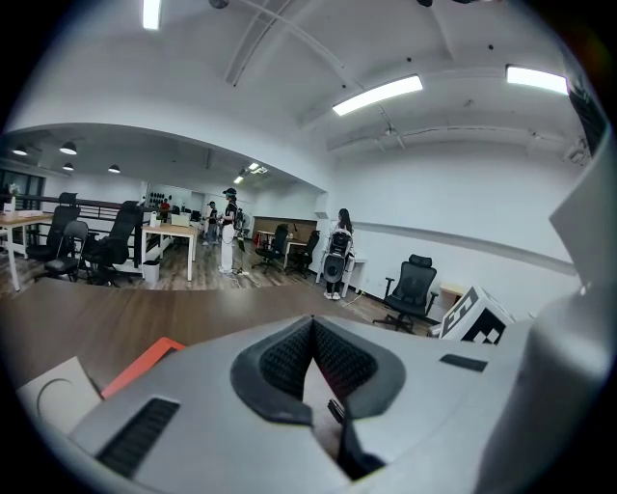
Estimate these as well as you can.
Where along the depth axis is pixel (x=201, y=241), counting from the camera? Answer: 4.47 m
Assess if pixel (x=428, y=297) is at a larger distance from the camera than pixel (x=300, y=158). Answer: no
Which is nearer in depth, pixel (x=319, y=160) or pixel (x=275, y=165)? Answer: pixel (x=275, y=165)
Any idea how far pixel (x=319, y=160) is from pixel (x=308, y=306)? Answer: 3.24 m
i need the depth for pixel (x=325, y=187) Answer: 3.18 m
